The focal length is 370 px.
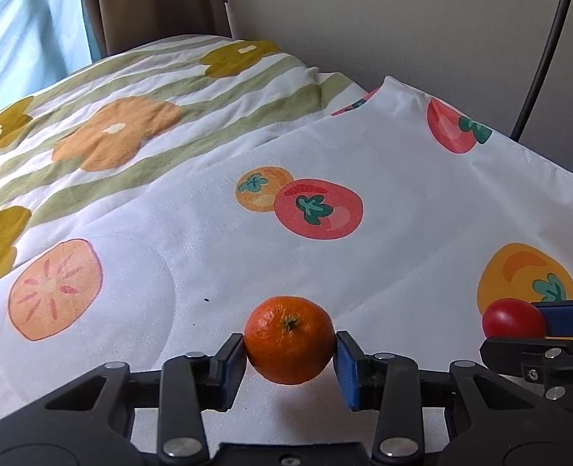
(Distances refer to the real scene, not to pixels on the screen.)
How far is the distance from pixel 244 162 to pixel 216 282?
0.116 metres

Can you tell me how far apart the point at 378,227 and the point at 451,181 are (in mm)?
85

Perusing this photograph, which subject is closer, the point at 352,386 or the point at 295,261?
the point at 352,386

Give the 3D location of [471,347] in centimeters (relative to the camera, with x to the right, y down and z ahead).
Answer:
(10.1, 6.1, 17.4)

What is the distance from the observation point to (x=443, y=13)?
2.048ft

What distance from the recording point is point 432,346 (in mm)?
177

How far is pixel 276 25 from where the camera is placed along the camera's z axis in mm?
1061

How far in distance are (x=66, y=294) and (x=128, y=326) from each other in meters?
0.058

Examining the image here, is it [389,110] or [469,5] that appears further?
[469,5]

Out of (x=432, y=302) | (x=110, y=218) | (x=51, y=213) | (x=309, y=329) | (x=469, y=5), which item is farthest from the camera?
(x=469, y=5)

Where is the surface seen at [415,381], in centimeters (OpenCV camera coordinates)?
(3.4, 3.8, 8.6)

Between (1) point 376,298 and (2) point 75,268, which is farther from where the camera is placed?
(2) point 75,268

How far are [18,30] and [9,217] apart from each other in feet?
3.089

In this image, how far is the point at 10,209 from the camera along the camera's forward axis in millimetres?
532

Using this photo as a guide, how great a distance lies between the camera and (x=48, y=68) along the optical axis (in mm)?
1081

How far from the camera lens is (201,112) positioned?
2.313ft

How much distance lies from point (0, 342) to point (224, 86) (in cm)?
71.3

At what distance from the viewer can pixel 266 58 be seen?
0.804m

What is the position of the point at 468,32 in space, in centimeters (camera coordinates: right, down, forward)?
(37.1, -42.1, 60.7)

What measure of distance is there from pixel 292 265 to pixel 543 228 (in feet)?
0.600

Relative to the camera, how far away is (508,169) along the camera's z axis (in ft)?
0.785

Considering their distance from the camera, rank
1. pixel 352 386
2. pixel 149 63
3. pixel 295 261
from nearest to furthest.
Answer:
pixel 352 386
pixel 295 261
pixel 149 63

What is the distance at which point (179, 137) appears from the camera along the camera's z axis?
0.648m
